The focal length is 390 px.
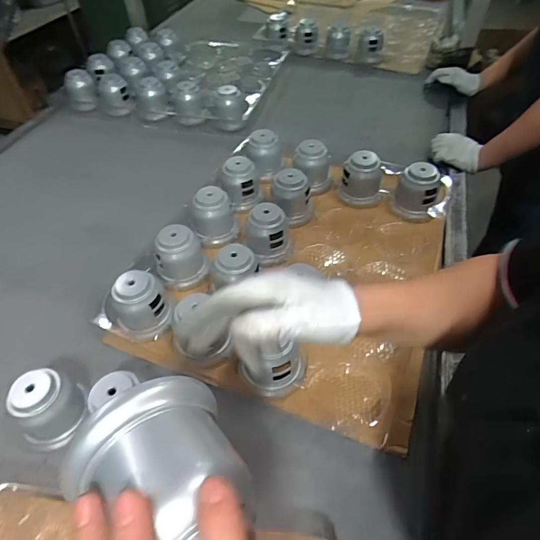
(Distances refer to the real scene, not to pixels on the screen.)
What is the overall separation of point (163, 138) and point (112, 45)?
485 mm

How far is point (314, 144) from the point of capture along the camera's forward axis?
0.792 metres

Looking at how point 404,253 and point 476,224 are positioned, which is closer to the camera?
point 404,253

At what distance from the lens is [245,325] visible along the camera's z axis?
270mm

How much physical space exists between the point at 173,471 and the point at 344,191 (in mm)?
690

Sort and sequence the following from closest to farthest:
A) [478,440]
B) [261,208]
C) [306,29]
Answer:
[478,440] → [261,208] → [306,29]

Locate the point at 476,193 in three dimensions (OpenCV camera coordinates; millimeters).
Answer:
(751, -280, 1425)

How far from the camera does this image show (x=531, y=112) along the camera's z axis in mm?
750

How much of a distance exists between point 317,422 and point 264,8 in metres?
2.097

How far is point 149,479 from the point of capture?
18.3 centimetres

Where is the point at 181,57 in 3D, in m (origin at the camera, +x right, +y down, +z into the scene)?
(-0.299, -0.718, 1.323)

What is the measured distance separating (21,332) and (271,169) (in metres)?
0.577

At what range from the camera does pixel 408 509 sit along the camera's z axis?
0.427m

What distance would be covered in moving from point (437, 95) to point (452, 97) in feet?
0.149

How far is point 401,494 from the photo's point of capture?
17.18 inches

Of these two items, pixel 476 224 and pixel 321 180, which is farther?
pixel 476 224

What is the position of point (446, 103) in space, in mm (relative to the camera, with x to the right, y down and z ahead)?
(510, -481, 1131)

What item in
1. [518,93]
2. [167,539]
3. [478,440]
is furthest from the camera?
[518,93]

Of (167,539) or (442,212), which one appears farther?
(442,212)

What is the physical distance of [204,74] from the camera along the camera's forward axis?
1.238m

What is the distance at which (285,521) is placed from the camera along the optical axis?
1.392ft

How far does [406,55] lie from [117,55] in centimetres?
96.8

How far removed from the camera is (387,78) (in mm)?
1278
